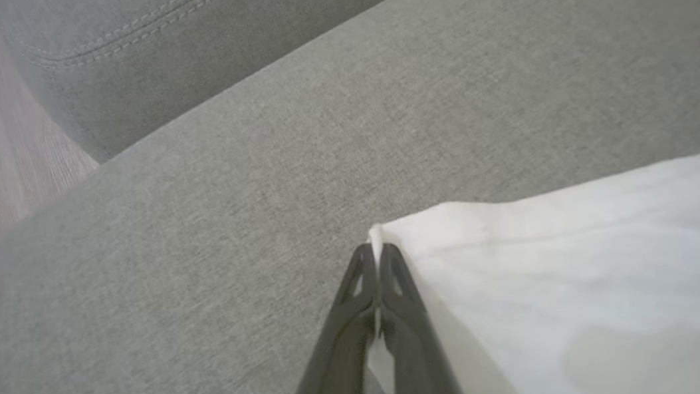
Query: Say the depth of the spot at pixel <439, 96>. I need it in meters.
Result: 0.130 meters
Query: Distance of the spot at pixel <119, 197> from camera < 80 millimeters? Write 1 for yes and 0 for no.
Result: 0
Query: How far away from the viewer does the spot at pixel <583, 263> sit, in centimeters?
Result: 9.2 centimeters
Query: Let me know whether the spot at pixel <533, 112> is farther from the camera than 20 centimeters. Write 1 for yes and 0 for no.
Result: 0
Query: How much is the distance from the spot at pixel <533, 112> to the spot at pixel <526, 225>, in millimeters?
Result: 45 millimeters
